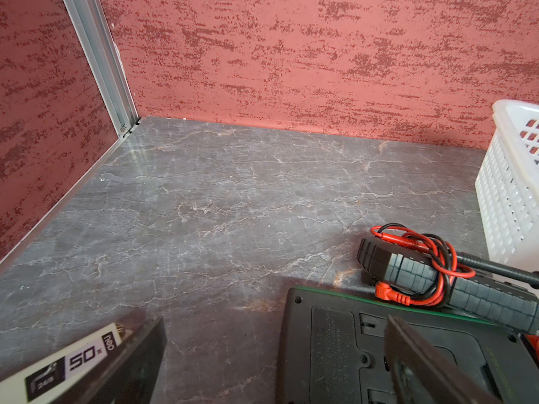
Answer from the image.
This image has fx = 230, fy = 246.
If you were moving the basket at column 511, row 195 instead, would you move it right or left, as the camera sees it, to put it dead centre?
Left
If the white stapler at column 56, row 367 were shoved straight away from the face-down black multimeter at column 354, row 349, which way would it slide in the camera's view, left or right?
Left
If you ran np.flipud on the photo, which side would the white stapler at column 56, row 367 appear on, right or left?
Left
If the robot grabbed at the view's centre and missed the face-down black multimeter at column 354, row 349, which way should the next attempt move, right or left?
Right
